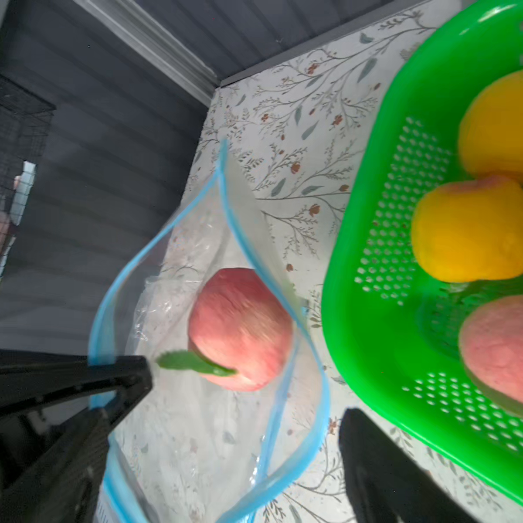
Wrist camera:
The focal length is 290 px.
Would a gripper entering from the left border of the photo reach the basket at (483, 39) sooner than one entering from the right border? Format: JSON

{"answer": "no"}

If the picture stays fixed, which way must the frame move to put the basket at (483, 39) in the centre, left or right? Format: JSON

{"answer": "right"}

